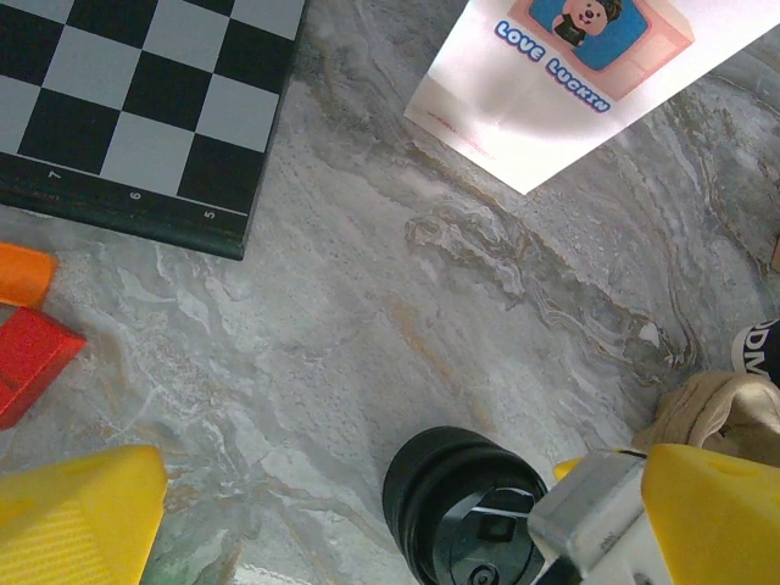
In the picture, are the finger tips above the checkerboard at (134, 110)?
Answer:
No.
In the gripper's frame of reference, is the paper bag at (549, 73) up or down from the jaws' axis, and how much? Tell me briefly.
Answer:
Should be 6.8 cm up.
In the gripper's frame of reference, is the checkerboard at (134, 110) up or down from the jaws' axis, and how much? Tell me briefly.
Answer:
Should be 5.0 cm up.
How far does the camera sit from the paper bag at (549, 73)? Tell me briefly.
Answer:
Somewhere near 26.7 cm.
